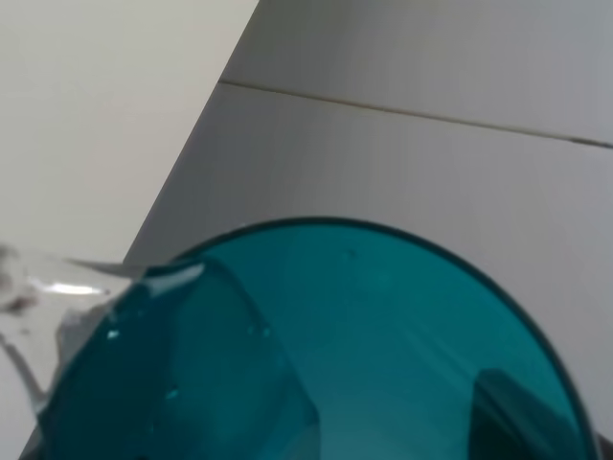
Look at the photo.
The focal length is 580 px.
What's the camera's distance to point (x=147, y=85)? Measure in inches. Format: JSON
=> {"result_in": 11.7}
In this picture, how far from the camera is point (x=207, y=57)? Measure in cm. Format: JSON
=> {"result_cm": 33.1}
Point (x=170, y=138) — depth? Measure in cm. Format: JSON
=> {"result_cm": 32.2}
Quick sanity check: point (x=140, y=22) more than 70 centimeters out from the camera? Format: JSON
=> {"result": false}
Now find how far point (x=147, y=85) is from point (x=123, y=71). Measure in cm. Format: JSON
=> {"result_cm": 1.8}
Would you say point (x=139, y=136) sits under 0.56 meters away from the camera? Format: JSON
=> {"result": true}
